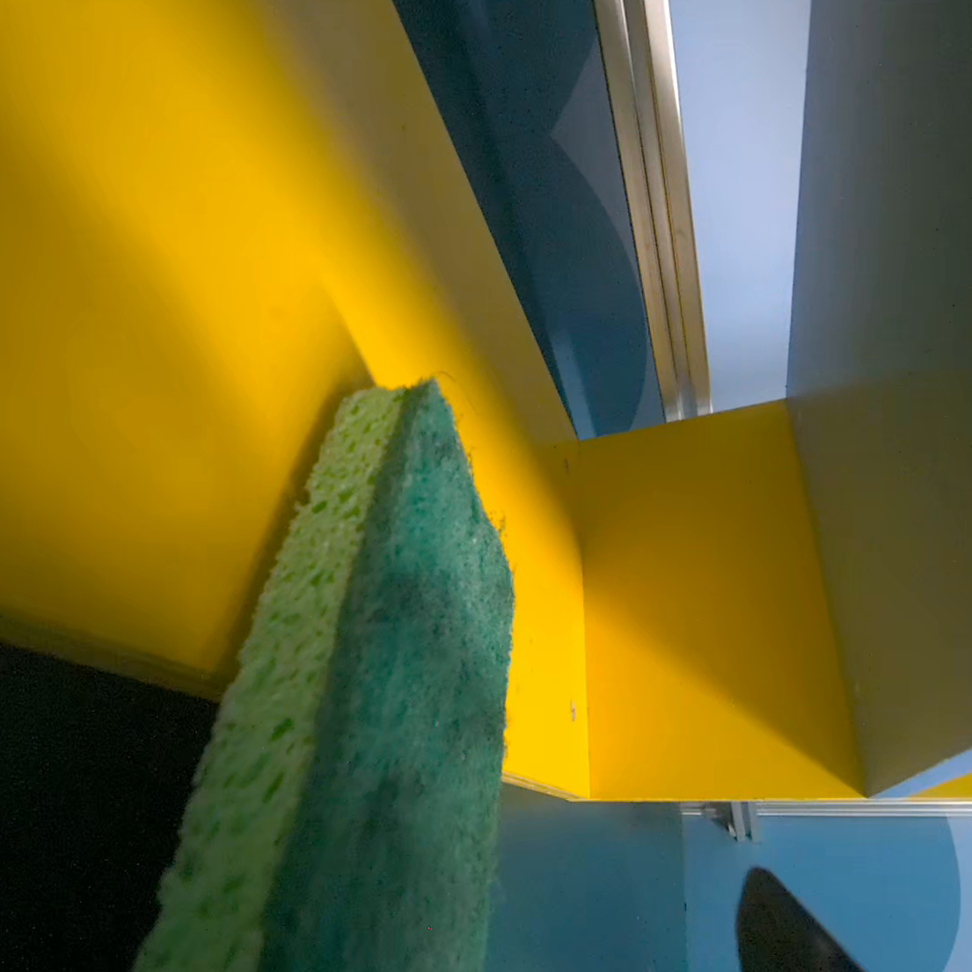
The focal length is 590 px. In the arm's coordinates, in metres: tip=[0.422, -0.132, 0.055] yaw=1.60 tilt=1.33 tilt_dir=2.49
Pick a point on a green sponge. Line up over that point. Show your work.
Green sponge: at (366, 706)
Spot straight below the gripper: (305, 897)
Error right in the picture ≈ -0.022 m (as if seen from straight overhead; perspective puts the point's pixel right of the landing spot)
Error up in the picture ≈ 0.026 m
Picture right, in the arm's axes = (cos(yaw), sin(yaw)) = (cos(1.60), sin(1.60)) = (-0.029, 1.000)
Picture up, in the arm's axes = (-sin(yaw), cos(yaw)) = (-1.000, -0.029)
Move = error right · picture right + error up · picture up = -0.022 · (-0.029, 1.000) + 0.026 · (-1.000, -0.029) = (-0.025, -0.023) m
Target = tip + move = (0.422, -0.132) + (-0.025, -0.023) = (0.397, -0.155) m
Length of the move = √((-0.025)² + (-0.023)²) = 0.034 m
Lined up before moving (within 0.02 m)? 0.034 ≥ 0.02, so no
